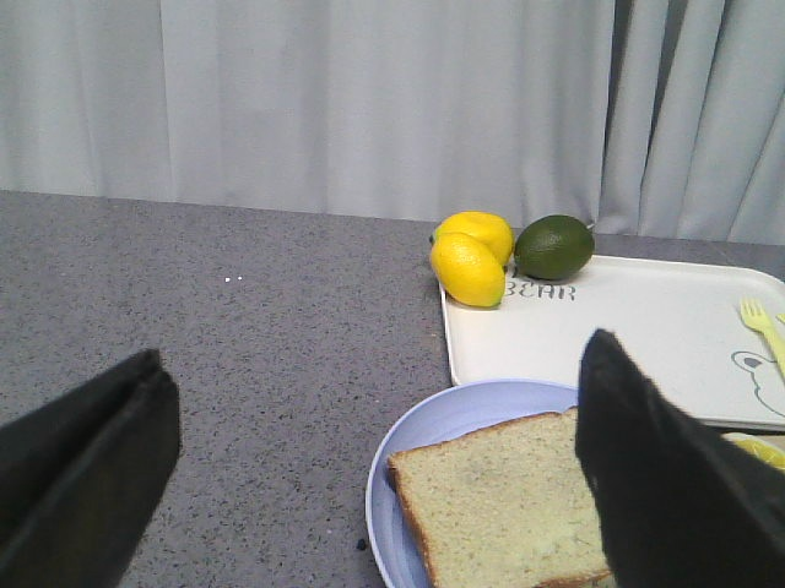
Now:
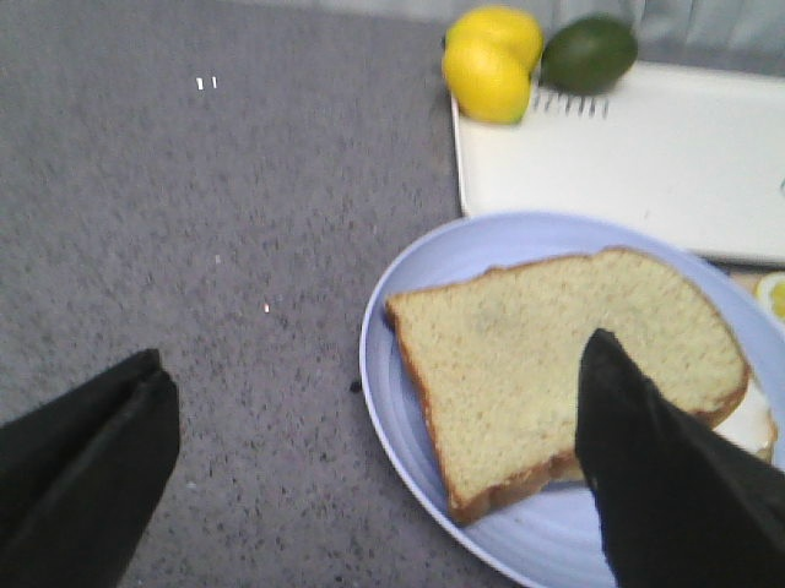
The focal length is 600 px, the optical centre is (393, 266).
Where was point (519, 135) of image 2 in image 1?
[499, 316]
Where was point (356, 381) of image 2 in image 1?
[362, 539]
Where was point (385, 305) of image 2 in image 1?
[387, 463]
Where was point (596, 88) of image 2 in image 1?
[563, 276]
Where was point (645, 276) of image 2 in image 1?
hidden
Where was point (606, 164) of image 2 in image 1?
[576, 339]
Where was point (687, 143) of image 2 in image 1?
[646, 320]
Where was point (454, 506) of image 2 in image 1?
out of view
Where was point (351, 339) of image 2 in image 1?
[358, 500]
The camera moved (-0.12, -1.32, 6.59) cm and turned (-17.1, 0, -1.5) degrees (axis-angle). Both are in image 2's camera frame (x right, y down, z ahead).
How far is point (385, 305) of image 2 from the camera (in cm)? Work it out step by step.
Same point in image 1: (387, 463)
Lens distortion: small
With the camera's turn undone = (387, 463) rotated by (17.1, 0, 1.5) degrees = (385, 277)
Parallax in y = 277 - 305 = -28 px
Pixels from centre = 277 - 266 = 11 px
Depth = (focal length × move down - pixels from centre × move ahead) / parallax = (600 × (-1.32) - 11 × 6.59) / (-28) = (-792 - 72.49) / (-28) = -864.49 / (-28) = 30.9 cm
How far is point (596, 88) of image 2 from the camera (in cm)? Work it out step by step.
Same point in image 1: (563, 276)
Lens distortion: small
With the camera's turn undone = (563, 276) rotated by (17.1, 0, 1.5) degrees = (572, 97)
Parallax in x = 572 - 596 = -24 px
Pixels from centre = 572 - 393 = 179 px
Depth = (focal length × move right - pixels from centre × move ahead) / parallax = (600 × (-0.12) - 179 × 6.59) / (-24) = (-72 - 1179.61) / (-24) = -1251.61 / (-24) = 52.2 cm
